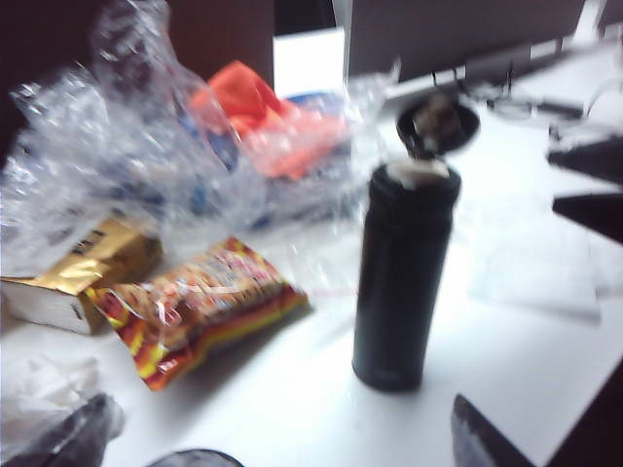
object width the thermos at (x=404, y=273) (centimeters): 5.7
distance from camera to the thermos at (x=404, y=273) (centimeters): 30.8
